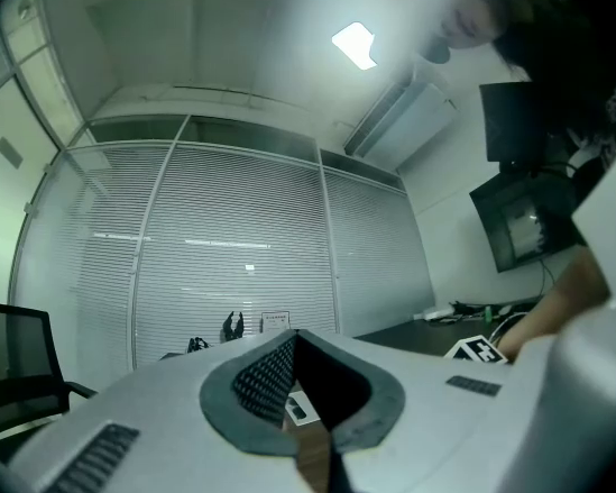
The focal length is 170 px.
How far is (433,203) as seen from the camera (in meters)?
1.743

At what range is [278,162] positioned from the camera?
4.523ft

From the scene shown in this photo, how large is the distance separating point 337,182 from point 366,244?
25.66 inches

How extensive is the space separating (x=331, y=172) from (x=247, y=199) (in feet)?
2.929

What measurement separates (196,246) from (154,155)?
89.1cm

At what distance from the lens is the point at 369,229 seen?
5.069 ft

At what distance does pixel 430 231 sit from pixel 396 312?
106.5 centimetres

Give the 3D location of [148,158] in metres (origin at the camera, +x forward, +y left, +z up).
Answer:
(0.908, 1.229, 0.689)

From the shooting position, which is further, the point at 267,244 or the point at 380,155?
the point at 380,155

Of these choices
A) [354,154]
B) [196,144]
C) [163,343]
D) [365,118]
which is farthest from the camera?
[354,154]

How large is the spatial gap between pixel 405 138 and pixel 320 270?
69.49 inches

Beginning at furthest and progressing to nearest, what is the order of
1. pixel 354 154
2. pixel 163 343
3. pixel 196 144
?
pixel 354 154, pixel 196 144, pixel 163 343

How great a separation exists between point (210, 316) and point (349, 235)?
1186 millimetres

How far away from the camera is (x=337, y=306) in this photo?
116.8cm

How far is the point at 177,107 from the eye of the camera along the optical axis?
113.4cm

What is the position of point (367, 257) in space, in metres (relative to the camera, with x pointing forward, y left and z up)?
(1.425, -0.512, -0.097)

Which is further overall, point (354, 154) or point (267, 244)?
point (354, 154)

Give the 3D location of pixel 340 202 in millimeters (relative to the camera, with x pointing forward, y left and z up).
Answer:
(1505, -298, 397)

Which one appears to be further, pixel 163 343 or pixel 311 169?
pixel 311 169

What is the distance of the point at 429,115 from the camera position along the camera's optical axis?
1270 millimetres

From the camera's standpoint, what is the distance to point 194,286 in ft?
2.766

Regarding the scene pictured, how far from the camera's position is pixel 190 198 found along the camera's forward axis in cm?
97.7

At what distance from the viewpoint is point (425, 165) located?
182.3cm
